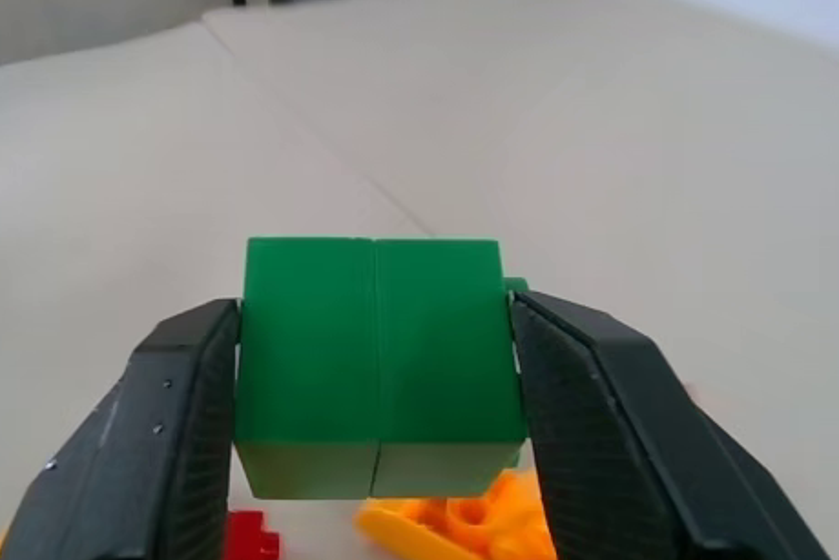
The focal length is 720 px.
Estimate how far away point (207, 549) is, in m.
0.072
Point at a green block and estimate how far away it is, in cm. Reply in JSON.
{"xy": [305, 400], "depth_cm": 9.3}
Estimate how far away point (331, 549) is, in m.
0.196
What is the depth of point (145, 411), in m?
0.069
